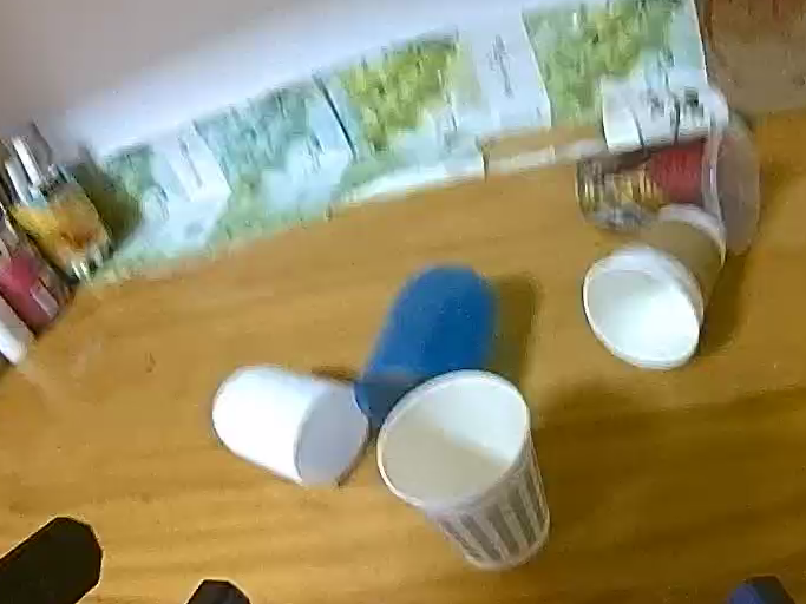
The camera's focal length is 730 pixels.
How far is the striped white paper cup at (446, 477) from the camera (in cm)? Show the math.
True span ~ 6.7 cm
Opposite edges: (389, 488), (536, 460)
Apparent span = sqrt((536 - 389)**2 + (488 - 460)**2) = 150 px
Distance from the camera = focal length * true span / apparent span = 730 * 6.7 / 150 = 32.6 cm
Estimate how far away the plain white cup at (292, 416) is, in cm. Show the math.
True span ~ 6.4 cm
Opposite edges: (274, 474), (306, 372)
Apparent span = sqrt((306 - 274)**2 + (474 - 372)**2) = 107 px
Distance from the camera = focal length * true span / apparent span = 730 * 6.4 / 107 = 43.7 cm
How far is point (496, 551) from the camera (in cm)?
35.3
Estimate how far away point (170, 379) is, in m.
0.57
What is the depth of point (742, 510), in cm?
34.9
